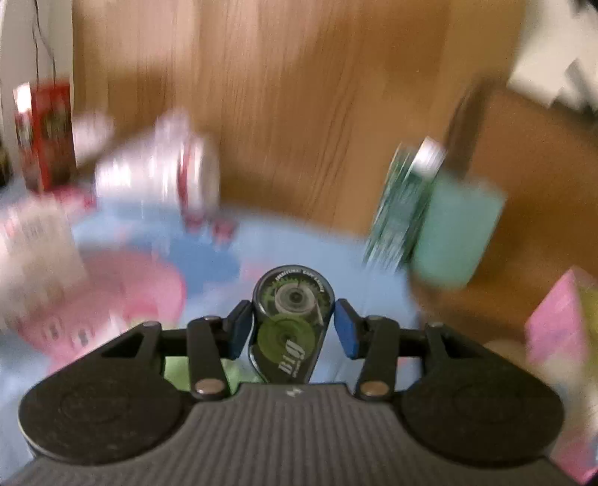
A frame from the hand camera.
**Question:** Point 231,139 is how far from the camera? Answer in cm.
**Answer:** 38 centimetres

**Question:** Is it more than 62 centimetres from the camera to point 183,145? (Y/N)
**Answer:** N

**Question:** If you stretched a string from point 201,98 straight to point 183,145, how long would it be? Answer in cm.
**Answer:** 13 centimetres

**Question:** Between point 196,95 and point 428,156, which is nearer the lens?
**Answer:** point 428,156

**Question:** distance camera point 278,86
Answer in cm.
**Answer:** 32 centimetres

